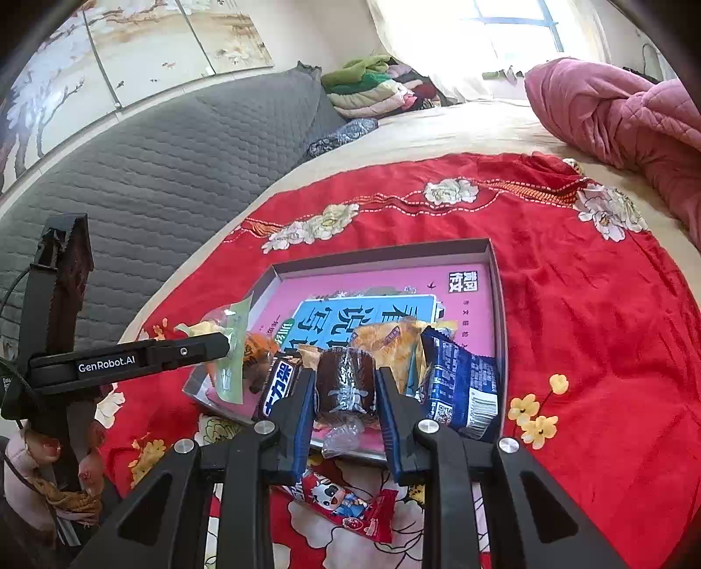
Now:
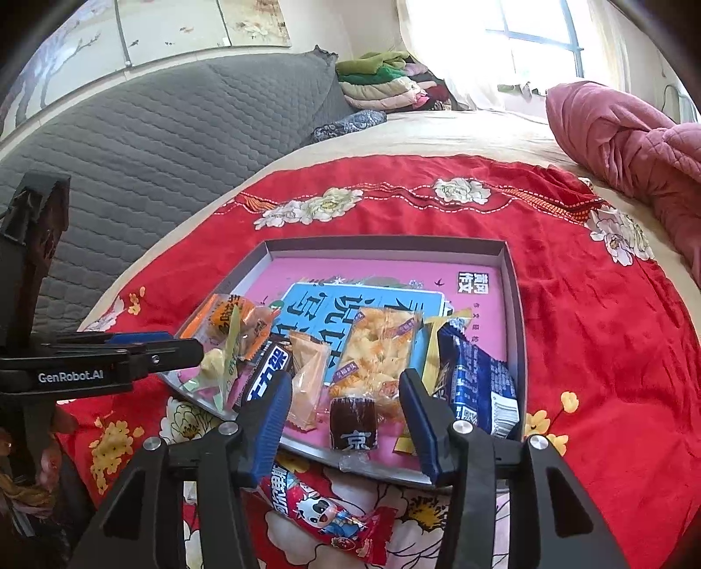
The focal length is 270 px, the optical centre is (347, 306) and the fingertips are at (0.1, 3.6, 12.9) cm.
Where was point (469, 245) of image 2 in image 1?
[457, 246]
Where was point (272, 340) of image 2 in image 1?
[278, 356]
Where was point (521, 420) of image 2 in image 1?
[500, 413]
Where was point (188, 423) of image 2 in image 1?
[218, 434]
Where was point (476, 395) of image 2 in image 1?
[453, 392]
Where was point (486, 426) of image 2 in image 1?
[460, 420]
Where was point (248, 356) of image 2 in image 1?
[265, 370]
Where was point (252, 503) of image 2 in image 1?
[276, 495]
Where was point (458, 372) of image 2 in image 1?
[436, 371]
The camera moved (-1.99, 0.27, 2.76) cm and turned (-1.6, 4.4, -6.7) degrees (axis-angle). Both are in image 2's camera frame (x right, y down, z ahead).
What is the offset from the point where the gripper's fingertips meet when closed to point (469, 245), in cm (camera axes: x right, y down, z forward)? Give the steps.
Match in image 1: (457, 246)
Lens distortion: too large to triangulate
Depth ≈ 24.7 cm
Right of the camera ≈ 12.2 cm
Down from the camera ≈ -6.1 cm
From the fingertips = (right, down, depth) − fingertips = (12.2, -6.1, 24.7) − (0.1, 3.6, 12.9) = (12.1, -9.7, 11.8) cm
Would the fingertips close on that exact spot? no
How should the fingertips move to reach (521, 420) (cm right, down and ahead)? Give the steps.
Match in image 1: (500, 413)
Lens distortion: too large to triangulate
Depth ≈ 11.4 cm
Right of the camera ≈ 9.4 cm
Down from the camera ≈ 6.2 cm
From the fingertips = (right, down, depth) − fingertips = (9.4, 6.2, 11.4) − (0.1, 3.6, 12.9) = (9.3, 2.6, -1.5) cm
Would the fingertips close on that exact spot? no
